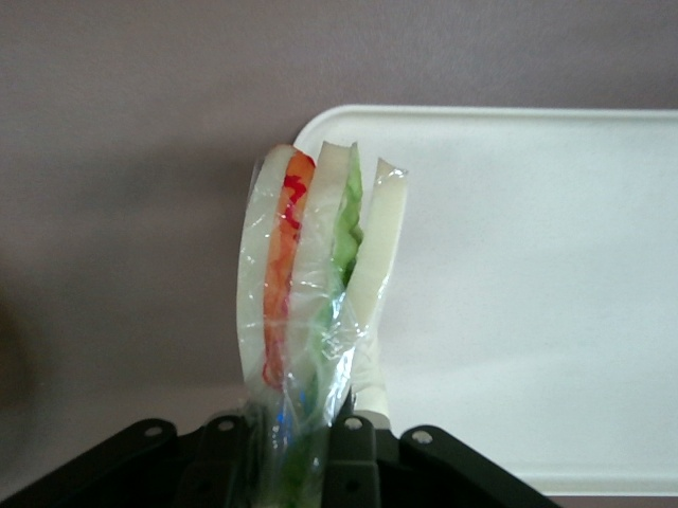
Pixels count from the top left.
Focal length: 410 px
Prompt: closest to cam between the plastic-wrapped sandwich @ <314, 307> and the brown table @ <127, 159>?
Response: Going with the plastic-wrapped sandwich.

Prompt: Compare the depth of the cream tray @ <551, 297> and pixel <357, 213>; which is closer to the camera?
Response: Should be pixel <357, 213>.

Prompt: distance camera pixel <595, 436>
In inches, please.
Response: 11.6 inches, roughly.

Prompt: How far into the scene is pixel <108, 488>, counting from the camera in inches?
Response: Maybe 3.6 inches.

Prompt: i need the depth for pixel <66, 383>
In inches, please.
Response: The camera is 10.8 inches from pixel <66, 383>.

